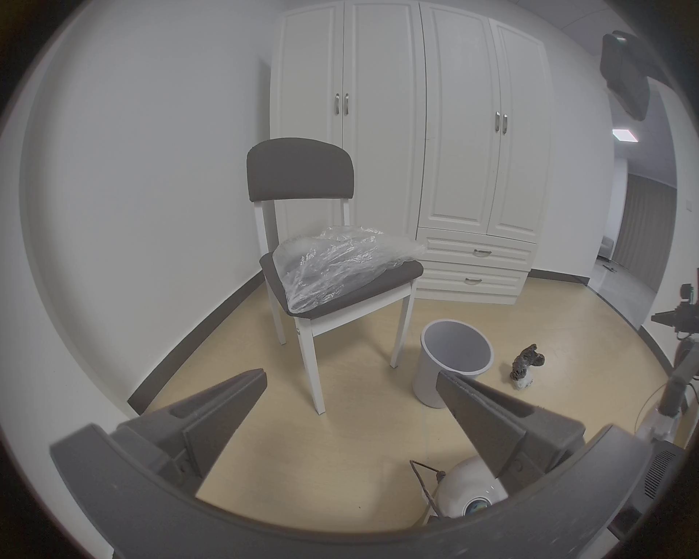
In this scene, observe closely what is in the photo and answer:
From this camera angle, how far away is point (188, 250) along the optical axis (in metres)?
0.664

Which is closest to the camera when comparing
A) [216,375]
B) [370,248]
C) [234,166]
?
[370,248]

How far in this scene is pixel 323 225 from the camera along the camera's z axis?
1009 mm

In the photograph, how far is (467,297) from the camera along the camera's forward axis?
1.079m

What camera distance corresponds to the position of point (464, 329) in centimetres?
56.8

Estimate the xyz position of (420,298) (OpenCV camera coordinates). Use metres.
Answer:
(0.448, 0.112, 1.142)

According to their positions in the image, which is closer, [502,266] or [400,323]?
[400,323]

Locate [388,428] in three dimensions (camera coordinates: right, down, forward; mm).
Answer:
(121, 458, 485)

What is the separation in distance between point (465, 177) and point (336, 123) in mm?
683

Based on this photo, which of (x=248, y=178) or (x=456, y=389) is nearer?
(x=456, y=389)

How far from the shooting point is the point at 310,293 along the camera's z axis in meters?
0.306

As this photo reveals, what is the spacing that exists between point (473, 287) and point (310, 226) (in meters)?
1.040

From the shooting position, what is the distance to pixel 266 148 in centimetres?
47.4

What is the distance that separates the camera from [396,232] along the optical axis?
971 millimetres

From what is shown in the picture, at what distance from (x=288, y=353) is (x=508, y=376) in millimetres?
948

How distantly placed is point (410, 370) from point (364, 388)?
7.90 inches

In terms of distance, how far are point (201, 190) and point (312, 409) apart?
1015 mm

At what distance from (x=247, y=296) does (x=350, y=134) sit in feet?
3.629

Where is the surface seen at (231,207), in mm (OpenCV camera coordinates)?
(-650, -405, 902)

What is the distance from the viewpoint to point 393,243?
1.376 ft

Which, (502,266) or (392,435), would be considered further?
(502,266)

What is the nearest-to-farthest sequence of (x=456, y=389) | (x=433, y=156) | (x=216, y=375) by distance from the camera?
(x=456, y=389) → (x=216, y=375) → (x=433, y=156)

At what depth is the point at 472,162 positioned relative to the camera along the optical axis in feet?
2.398
